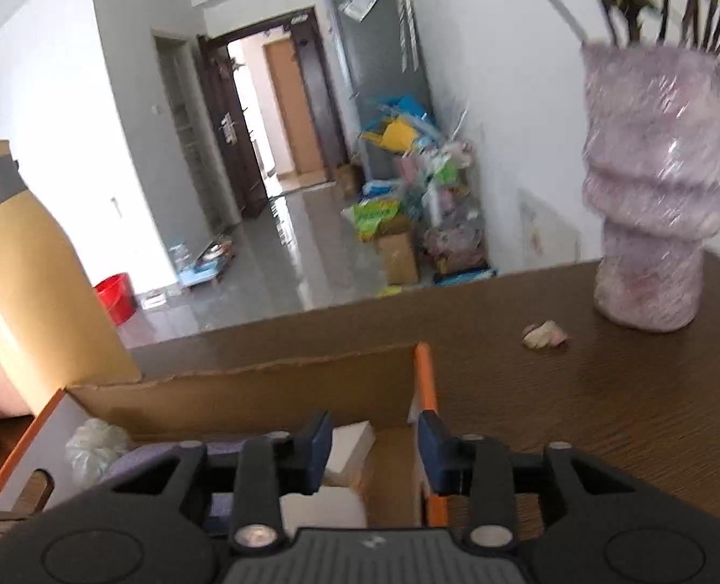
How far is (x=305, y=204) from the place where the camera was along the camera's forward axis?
158.88 inches

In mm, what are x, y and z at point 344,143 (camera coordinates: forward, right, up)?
(4326, -185, 1681)

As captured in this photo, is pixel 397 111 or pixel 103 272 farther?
pixel 103 272

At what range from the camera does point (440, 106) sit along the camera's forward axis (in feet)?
7.459

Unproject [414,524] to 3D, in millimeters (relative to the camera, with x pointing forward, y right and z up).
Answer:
(198, 30, -131)

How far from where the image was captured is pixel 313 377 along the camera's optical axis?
0.252 metres

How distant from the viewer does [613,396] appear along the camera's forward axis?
0.793ft

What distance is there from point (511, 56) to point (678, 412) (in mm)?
1144

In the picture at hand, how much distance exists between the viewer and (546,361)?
0.293 meters

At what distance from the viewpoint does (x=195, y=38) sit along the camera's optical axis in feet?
10.880

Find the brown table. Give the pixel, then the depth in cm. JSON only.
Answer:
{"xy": [617, 421], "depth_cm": 22.2}

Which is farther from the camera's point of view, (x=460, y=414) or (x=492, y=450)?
(x=460, y=414)

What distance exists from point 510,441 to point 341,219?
3195 millimetres

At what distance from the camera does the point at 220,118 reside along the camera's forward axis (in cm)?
363.4

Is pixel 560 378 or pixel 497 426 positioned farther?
pixel 560 378

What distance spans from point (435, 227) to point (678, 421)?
1761 mm

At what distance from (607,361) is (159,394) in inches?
13.94

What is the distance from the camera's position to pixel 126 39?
2.155 meters
